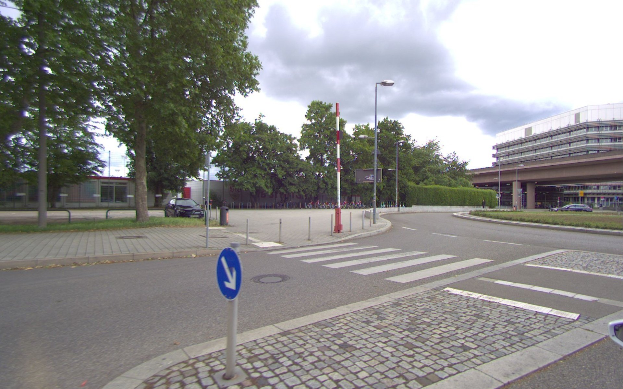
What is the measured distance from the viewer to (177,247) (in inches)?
366

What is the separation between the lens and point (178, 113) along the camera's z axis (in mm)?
13987

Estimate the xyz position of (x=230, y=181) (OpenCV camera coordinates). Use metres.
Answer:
(-10.61, -1.89, 40.49)

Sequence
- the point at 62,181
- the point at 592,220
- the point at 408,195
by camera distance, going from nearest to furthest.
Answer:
the point at 592,220, the point at 62,181, the point at 408,195

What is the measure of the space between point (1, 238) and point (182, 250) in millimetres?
5492

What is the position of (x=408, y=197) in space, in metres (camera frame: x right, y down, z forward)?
(16.33, 0.18, 55.34)

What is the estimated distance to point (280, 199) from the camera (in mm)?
43684

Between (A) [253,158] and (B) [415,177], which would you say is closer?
(A) [253,158]

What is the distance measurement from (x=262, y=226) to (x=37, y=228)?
9.38 m

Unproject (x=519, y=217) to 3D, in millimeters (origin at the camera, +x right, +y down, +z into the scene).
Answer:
(13445, 1274, 20892)

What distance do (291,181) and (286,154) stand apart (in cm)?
428

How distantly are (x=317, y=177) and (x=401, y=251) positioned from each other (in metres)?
36.2

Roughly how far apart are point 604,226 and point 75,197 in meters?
44.1

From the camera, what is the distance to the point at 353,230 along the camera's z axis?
46.8 feet

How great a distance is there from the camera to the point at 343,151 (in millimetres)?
46722

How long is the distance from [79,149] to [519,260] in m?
35.6

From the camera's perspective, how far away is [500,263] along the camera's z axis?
7.32m

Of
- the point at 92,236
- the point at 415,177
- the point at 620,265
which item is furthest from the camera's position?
the point at 415,177

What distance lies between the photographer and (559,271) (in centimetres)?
649

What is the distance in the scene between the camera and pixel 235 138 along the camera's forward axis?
37528 mm

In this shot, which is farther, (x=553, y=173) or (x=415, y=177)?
(x=553, y=173)

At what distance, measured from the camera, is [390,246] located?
10467 millimetres

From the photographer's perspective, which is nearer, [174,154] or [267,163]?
[174,154]
